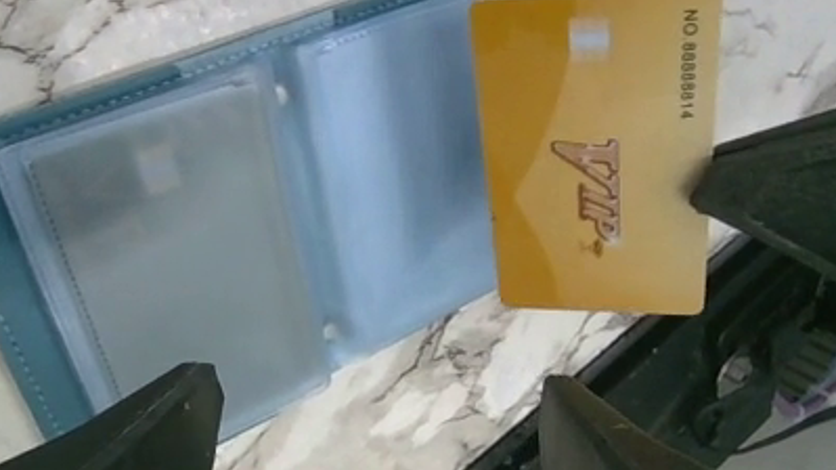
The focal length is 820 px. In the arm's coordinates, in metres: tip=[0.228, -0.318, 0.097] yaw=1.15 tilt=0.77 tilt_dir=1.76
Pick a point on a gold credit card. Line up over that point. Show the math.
Gold credit card: at (598, 82)
Spot straight below the gripper: (195, 265)
Gap right in the picture ≈ 0.078 m
Gap up in the picture ≈ 0.044 m
Picture right, in the arm's axes = (cos(yaw), sin(yaw)) = (cos(1.15), sin(1.15)) = (0.408, 0.913)
Picture up, in the arm's axes = (-sin(yaw), cos(yaw)) = (-0.913, 0.408)
Move = gap right × picture right + gap up × picture up = 0.078 × (0.408, 0.913) + 0.044 × (-0.913, 0.408) = (-0.008, 0.089) m
New position = tip + move = (0.228, -0.318) + (-0.008, 0.089) = (0.220, -0.229) m
Distance to move = √((-0.008)² + 0.089²) = 0.089 m
Lined up to begin with (within 0.02 m)? 0.089 ≥ 0.02, so no
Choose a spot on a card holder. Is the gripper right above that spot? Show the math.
Card holder: at (258, 206)
Spot straight below the gripper: (195, 265)
Gap right in the picture ≈ 0.018 m
Gap up in the picture ≈ 0.011 m
Picture right, in the arm's axes = (cos(yaw), sin(yaw)) = (cos(1.15), sin(1.15)) = (0.408, 0.913)
Picture up, in the arm's axes = (-sin(yaw), cos(yaw)) = (-0.913, 0.408)
Move = gap right × picture right + gap up × picture up = 0.018 × (0.408, 0.913) + 0.011 × (-0.913, 0.408) = (-0.003, 0.021) m
New position = tip + move = (0.228, -0.318) + (-0.003, 0.021) = (0.225, -0.297) m
Distance to move = √((-0.003)² + 0.021²) = 0.021 m
Lined up (within 0.02 m)? 0.021 ≥ 0.02, so no
